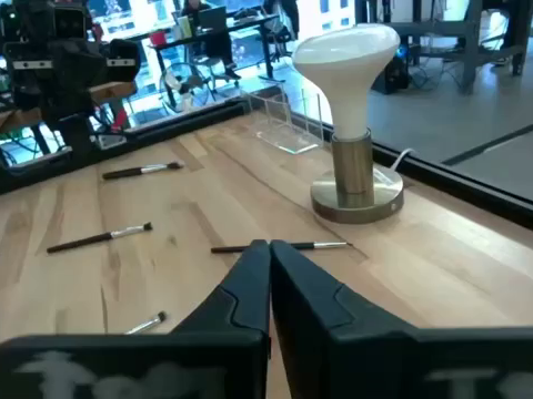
Forward gap along the gripper's axis between gripper tips and the handle near column 100, row 237? Report lengths in inches.

approximately 12 inches

Side offset from my fingertips to the handle near column 100, row 237? Report lengths in inches.

left 7 inches

